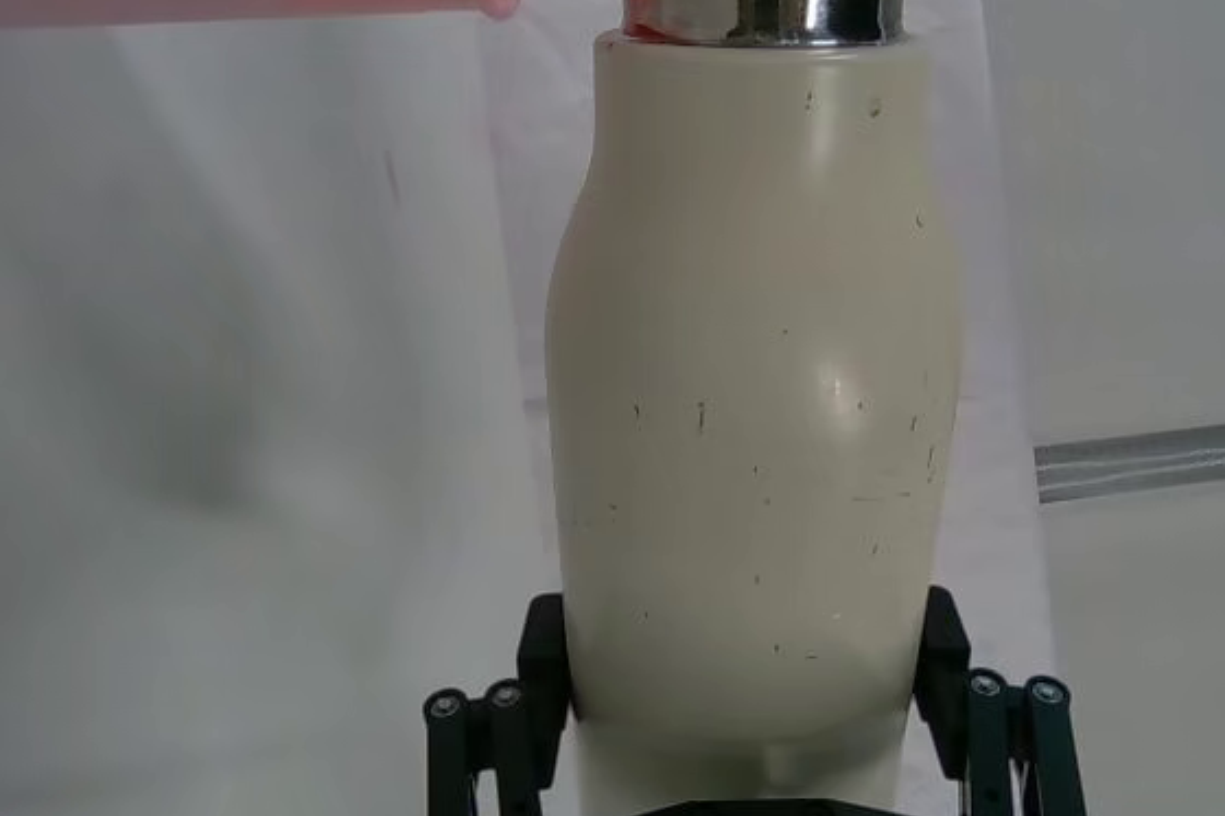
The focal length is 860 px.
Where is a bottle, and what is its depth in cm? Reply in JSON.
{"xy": [751, 342], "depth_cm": 11.2}
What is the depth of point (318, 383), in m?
0.237
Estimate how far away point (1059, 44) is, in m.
0.646
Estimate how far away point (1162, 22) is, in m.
0.646
